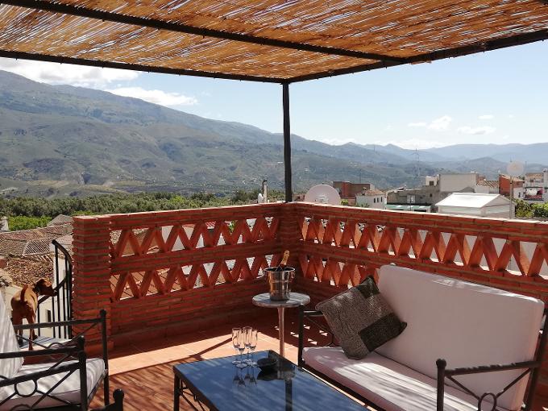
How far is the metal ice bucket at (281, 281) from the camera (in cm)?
385.9
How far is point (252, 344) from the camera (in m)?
3.059
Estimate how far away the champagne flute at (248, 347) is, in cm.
304.3
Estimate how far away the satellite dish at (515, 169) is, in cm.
660.2
